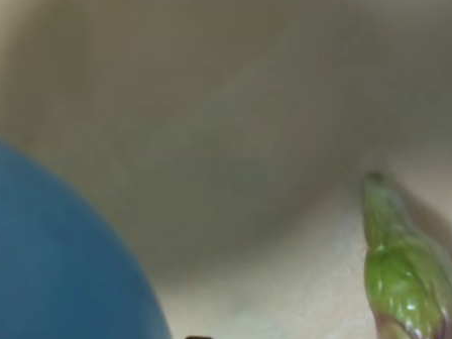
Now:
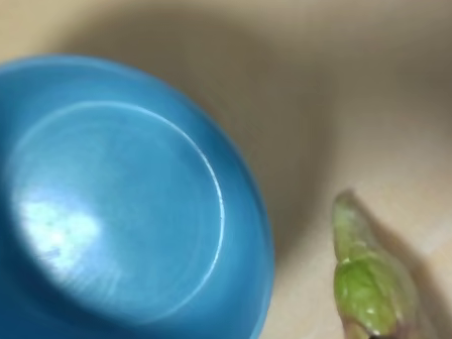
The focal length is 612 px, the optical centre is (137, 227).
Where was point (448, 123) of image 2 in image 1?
out of view
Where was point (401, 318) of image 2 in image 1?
[446, 315]
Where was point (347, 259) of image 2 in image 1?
[381, 246]
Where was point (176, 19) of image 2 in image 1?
out of view
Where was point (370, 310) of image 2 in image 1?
[410, 306]
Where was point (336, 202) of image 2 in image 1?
[366, 180]
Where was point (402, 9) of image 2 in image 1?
out of view
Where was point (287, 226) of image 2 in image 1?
[308, 208]
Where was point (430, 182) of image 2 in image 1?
out of view
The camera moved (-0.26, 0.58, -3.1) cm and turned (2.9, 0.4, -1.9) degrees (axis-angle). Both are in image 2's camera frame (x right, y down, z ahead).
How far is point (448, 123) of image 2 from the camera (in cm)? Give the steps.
Same point in image 1: out of view, so can't triangulate
Depth ~ 20.6 cm
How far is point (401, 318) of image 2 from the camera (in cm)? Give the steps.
Same point in image 1: (446, 315)
Lens distortion: small
Corrected for the turn = (446, 315) rotated by (-2.9, -0.4, 1.9) degrees = (440, 357)
Shift in x = 440 - 401 = 39 px
Pixels from centre = 440 - 137 = 303 px
Depth = (focal length * move right - pixels from centre * move ahead) / shift = (612 * (-0.26) - 303 * (-3.1)) / 39 = (-159.12 - (-939.3)) / 39 = 780.18 / 39 = 20.0 cm
